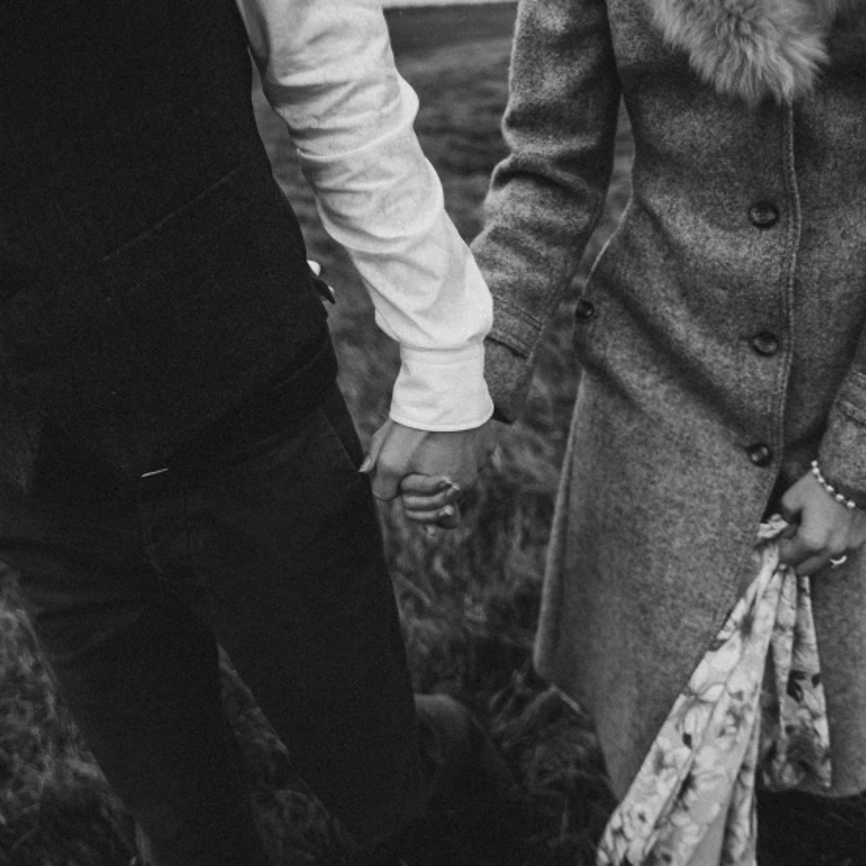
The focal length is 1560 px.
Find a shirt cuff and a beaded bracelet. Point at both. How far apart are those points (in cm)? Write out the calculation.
Shirt cuff: pixel (441, 390), depth ≈ 128.6 cm
Beaded bracelet: pixel (843, 496), depth ≈ 134.7 cm
Gap in the image plane ≈ 35.7 cm
Depth gap = 134.7 - 128.6 = 6.1 cm
Straight-line distance = √(gap in the image plane² + depth gap²) = √(35.7² + 6.1²) = 36.2 cm
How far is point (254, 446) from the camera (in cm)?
130.6
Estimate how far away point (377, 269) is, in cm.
125.6
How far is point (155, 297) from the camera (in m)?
1.210
